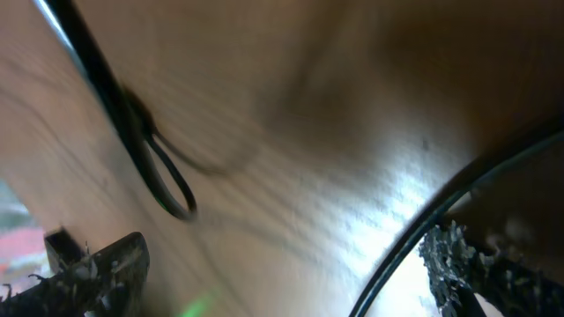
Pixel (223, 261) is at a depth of 17 cm.
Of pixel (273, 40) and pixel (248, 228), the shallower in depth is pixel (273, 40).
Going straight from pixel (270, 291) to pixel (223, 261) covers 4 cm.
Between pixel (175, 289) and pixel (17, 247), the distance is 70 cm.
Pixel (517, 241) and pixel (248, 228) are 11 cm apart.
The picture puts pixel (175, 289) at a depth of 22 cm.
